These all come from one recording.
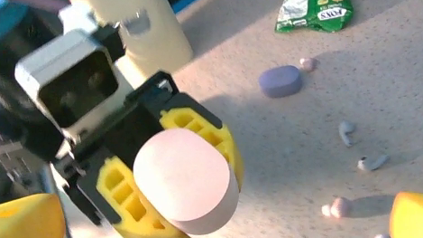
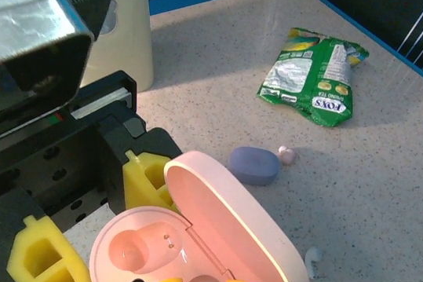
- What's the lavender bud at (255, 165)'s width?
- 5.8 cm.
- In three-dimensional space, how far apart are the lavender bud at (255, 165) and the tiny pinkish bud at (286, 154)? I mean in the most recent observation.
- 5.7 cm.
